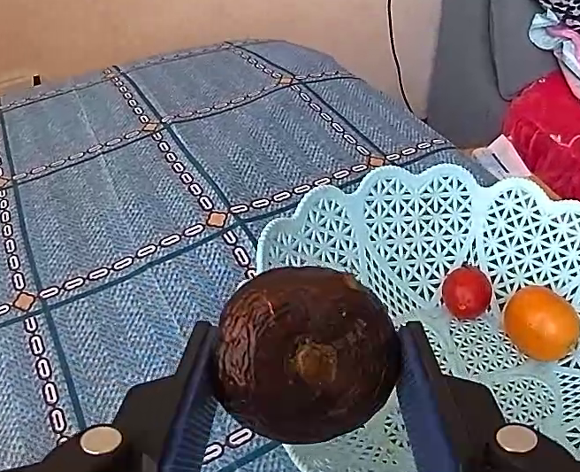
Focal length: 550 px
> closest to cam between the spot at (218, 198) and the spot at (9, 394)?
the spot at (9, 394)
> What depth does the camera see the spot at (53, 3) at?
~97.9 cm
> Does the spot at (148, 35) lie farther from the camera than the spot at (100, 398)?
yes
> I'd like the distance from the camera to the spot at (163, 462).
~7.8 cm
> Give an estimate of the distance between the spot at (100, 398) and the spot at (53, 3).
~100.0 cm
> Along the viewing direction, how far away is the spot at (86, 332)?
~27.6 cm
> how far the spot at (148, 35) from the spot at (163, 462)
~119.4 cm
